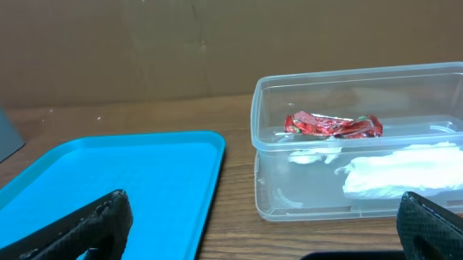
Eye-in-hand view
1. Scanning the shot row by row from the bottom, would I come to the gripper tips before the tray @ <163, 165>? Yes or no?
Yes
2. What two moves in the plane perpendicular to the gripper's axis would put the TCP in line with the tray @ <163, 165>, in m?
0.153 left, 0.190 down
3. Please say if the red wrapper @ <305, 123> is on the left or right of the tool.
right
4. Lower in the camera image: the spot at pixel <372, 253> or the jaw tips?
The spot at pixel <372, 253>
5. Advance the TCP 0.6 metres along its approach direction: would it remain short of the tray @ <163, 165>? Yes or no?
No
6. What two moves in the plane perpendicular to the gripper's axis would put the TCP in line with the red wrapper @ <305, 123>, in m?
0.060 right, 0.119 down
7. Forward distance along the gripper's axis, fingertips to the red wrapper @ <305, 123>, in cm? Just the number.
27.9
